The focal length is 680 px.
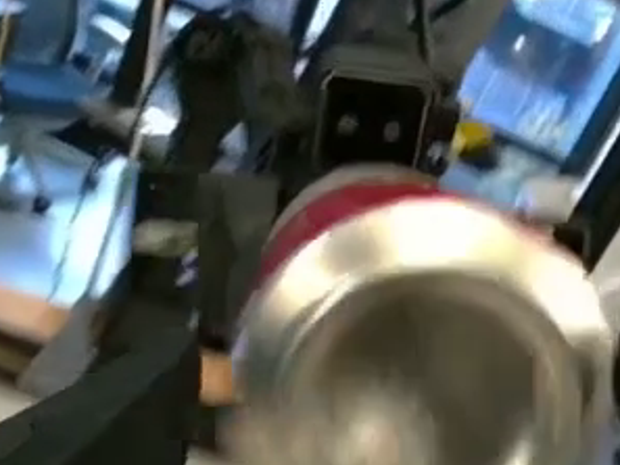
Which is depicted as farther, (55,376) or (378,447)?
(55,376)

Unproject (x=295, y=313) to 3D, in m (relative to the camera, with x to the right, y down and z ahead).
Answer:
(-0.002, 0.012, 0.100)

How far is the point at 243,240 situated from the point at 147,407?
0.180m

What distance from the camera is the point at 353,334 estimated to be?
102 millimetres

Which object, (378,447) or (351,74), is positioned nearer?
(378,447)

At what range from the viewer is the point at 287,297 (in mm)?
100

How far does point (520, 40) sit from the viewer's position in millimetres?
3598

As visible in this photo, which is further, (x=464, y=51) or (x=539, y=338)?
(x=464, y=51)

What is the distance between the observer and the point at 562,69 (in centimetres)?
364.2

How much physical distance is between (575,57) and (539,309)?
3908 millimetres

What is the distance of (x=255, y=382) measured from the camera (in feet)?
0.343

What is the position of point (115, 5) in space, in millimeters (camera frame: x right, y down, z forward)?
(-932, -1097, 3301)

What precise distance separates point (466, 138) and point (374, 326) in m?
0.205

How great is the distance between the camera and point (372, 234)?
0.096 m

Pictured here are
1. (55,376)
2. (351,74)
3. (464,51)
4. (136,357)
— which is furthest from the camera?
(464,51)

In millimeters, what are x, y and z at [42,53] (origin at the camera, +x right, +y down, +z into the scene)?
(-1149, -774, 2963)

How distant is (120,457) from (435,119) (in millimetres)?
228

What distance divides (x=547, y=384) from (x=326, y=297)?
0.038m

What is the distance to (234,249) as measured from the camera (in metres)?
0.266

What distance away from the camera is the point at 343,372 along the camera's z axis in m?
0.106

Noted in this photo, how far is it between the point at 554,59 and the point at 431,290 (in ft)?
12.724

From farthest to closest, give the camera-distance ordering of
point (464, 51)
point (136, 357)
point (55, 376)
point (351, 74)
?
1. point (464, 51)
2. point (55, 376)
3. point (351, 74)
4. point (136, 357)

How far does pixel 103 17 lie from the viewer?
3.325m
